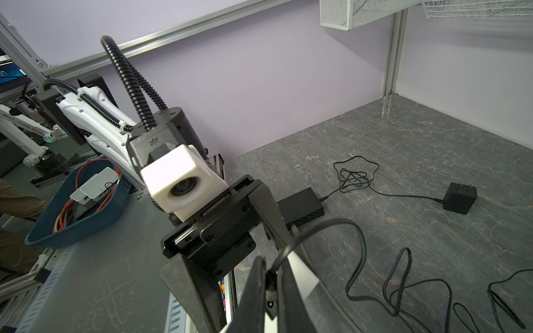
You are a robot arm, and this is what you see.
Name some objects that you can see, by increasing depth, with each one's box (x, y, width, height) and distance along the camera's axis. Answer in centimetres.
1. black power adapter: [443, 183, 34, 32], 34.4 cm
2. black power adapter: [276, 187, 48, 42], 43.5 cm
3. blue plastic bin: [25, 161, 105, 88], 56.9 cm
4. white plastic device: [70, 167, 48, 38], 64.9 cm

